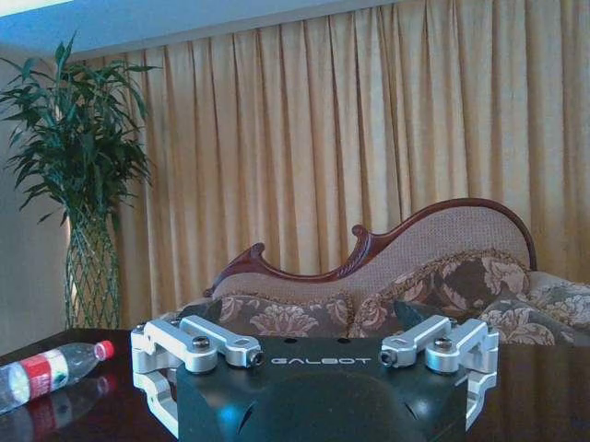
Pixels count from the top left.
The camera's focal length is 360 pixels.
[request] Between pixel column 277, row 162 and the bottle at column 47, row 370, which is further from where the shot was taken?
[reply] pixel column 277, row 162
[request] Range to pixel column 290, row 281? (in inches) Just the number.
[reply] 77.8
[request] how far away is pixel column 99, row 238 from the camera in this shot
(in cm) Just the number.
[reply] 215.9
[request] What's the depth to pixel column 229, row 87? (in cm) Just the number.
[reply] 260.0
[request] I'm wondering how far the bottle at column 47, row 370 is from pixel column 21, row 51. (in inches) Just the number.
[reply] 111.4
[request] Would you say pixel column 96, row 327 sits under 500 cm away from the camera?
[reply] yes
